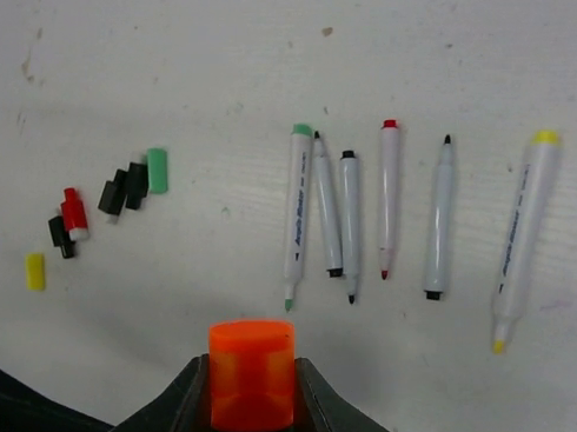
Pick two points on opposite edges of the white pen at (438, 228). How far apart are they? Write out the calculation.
Real size: about 8.6 cm
Edges: (435, 299), (444, 140)
Size in pixels = sqrt((444 - 435)^2 + (299 - 140)^2) = 159 px
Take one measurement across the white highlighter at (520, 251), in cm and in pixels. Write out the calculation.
Real size: about 11.1 cm
Edges: (496, 353), (549, 131)
Size in pixels = sqrt((549 - 496)^2 + (353 - 131)^2) = 228 px
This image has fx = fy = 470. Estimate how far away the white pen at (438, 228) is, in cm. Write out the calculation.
Depth = focal length * real size / size in pixels = 470 * 8.6 / 159 = 25.4 cm
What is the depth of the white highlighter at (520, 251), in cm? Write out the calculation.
Depth = focal length * real size / size in pixels = 470 * 11.1 / 228 = 22.9 cm
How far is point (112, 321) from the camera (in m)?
0.353
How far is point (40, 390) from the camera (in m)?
0.391
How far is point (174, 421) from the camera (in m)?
0.091
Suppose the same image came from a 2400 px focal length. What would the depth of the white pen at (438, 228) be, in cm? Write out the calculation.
Depth = focal length * real size / size in pixels = 2400 * 8.6 / 159 = 129.8 cm
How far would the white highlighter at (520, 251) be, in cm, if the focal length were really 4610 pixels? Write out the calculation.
Depth = focal length * real size / size in pixels = 4610 * 11.1 / 228 = 224.4 cm
